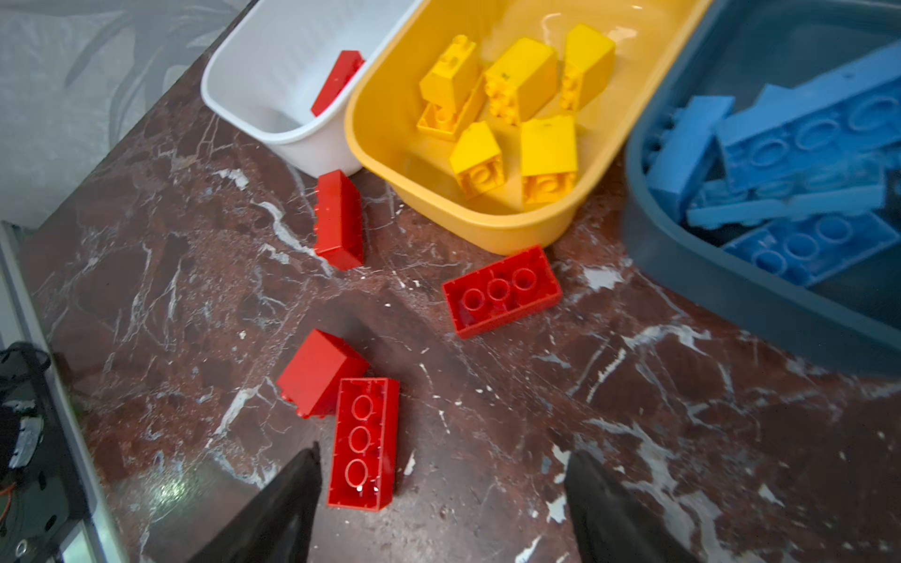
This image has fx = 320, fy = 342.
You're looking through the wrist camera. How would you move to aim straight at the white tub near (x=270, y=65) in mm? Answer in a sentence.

Getting the TCP in line with the white tub near (x=270, y=65) takes 157 millimeters left and 126 millimeters up.

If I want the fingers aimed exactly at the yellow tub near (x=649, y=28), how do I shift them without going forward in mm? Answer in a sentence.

Pointing the fingers straight at the yellow tub near (x=649, y=28) calls for a shift of 162 millimeters right and 140 millimeters up.

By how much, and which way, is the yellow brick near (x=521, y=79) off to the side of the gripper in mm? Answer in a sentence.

The left/right displacement of the yellow brick near (x=521, y=79) relative to the tool tip is 59 millimeters right.

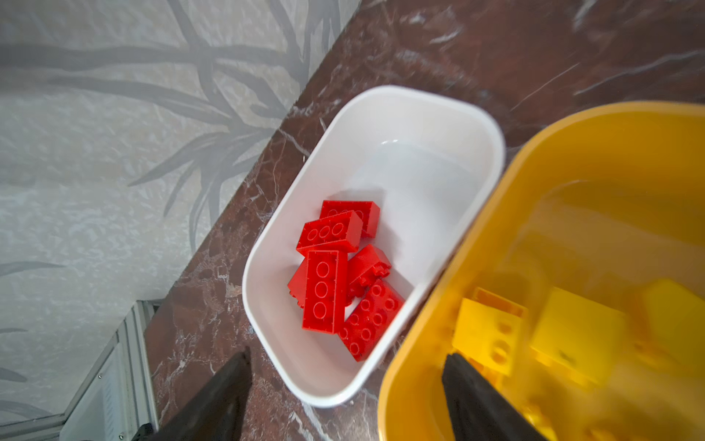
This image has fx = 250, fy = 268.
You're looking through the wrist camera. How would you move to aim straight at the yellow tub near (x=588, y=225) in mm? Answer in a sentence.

Getting the TCP in line with the yellow tub near (x=588, y=225) takes 176 millimeters right and 6 millimeters up.

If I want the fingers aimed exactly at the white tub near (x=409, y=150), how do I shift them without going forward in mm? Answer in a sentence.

Pointing the fingers straight at the white tub near (x=409, y=150) calls for a shift of 75 millimeters right and 31 millimeters up.

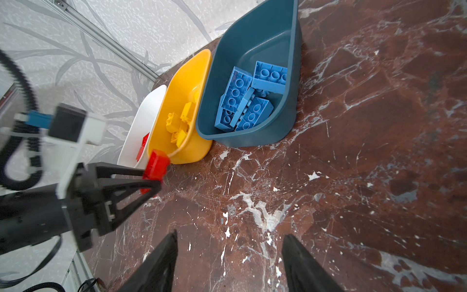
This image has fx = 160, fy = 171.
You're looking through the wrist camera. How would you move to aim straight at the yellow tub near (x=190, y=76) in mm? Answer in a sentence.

Getting the TCP in line with the yellow tub takes 91 millimeters left and 47 millimeters up.

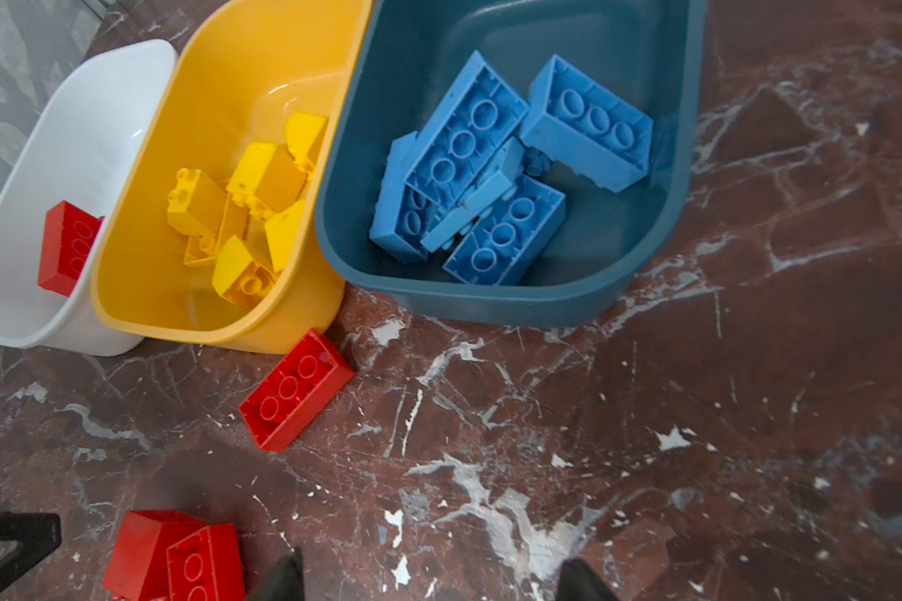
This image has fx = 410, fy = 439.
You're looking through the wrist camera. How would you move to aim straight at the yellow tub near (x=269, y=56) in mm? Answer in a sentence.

Getting the TCP in line with the yellow tub takes 120 millimeters left and 135 millimeters up.

